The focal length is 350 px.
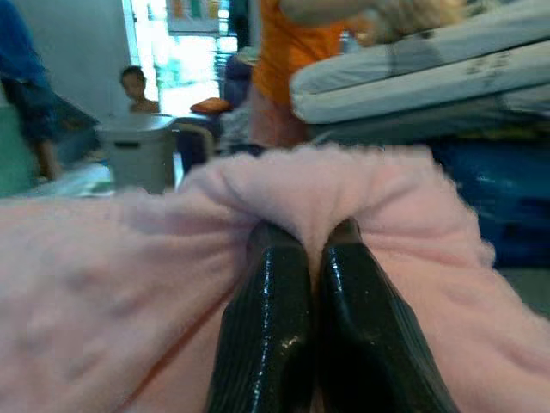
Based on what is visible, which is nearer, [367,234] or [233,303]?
[233,303]

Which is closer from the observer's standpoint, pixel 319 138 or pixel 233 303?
pixel 233 303

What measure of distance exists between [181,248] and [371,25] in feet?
3.00

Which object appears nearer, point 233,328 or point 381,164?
point 233,328

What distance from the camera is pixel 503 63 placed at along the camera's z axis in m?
0.74

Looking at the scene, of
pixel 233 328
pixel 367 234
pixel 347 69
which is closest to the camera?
pixel 233 328

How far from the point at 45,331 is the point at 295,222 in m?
0.08

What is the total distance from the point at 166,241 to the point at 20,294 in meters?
0.05

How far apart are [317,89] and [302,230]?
0.91 m

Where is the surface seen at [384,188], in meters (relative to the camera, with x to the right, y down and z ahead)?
(0.035, -0.005, 0.115)

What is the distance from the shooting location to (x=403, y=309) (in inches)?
2.53

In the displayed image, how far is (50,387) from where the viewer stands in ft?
0.30

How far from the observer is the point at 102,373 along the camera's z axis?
8.8 cm

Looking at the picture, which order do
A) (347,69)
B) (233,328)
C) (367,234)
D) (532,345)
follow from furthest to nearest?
(347,69)
(367,234)
(532,345)
(233,328)

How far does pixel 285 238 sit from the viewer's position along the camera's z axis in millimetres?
79

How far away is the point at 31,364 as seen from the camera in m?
0.10

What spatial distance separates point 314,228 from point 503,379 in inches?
2.16

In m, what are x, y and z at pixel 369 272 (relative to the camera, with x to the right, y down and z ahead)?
(0.018, 0.014, 0.069)

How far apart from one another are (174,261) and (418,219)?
0.257ft

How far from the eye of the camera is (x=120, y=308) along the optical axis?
0.325ft

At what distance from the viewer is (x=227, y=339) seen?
60 mm

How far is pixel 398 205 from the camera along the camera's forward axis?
0.12 metres

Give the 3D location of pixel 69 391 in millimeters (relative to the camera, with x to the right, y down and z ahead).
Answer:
(-53, 47, 88)
